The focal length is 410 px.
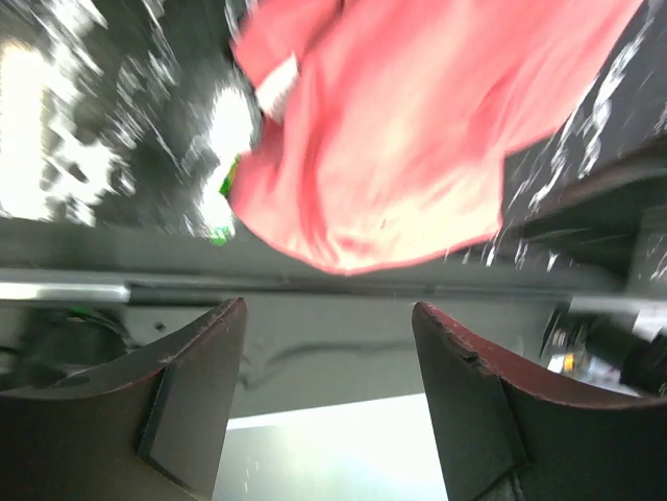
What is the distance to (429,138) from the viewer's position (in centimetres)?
30.4

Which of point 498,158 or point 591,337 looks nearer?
point 498,158

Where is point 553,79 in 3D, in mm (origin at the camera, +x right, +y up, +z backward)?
(189, 151, -347)

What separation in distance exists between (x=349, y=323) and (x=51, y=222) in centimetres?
23.9

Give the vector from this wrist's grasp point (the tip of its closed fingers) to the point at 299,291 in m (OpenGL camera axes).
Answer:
(-0.028, -0.012, -0.190)

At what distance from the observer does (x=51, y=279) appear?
25.7cm

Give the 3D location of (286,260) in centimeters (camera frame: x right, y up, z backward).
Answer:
(-3.9, -0.5, -32.3)

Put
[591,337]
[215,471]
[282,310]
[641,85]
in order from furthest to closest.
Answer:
[591,337], [641,85], [282,310], [215,471]

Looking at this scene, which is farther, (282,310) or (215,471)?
(282,310)

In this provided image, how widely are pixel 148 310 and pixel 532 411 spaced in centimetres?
27.1

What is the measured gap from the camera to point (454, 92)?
11.46 inches

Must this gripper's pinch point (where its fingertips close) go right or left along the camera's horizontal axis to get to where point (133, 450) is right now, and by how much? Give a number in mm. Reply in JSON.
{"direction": "left", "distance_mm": 31}

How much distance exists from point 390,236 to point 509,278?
0.622ft

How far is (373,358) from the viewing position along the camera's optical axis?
15.73 inches

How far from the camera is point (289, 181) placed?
0.870 feet

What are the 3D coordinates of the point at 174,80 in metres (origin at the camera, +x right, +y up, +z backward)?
(-0.097, 0.105, -0.244)

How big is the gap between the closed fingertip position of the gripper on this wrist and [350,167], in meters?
0.16

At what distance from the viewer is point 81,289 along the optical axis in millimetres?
259

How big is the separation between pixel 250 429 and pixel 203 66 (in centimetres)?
29.7

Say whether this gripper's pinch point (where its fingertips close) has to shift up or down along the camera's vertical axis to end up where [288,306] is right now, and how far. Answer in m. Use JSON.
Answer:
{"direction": "down", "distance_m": 0.024}

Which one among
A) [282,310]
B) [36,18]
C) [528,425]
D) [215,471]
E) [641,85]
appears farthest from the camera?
[641,85]

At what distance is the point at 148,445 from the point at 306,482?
1.336 feet

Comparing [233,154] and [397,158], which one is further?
[397,158]

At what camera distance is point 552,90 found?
355mm

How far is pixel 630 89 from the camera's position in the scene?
0.43 meters

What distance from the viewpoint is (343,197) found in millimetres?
290

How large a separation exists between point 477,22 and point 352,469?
0.44 m
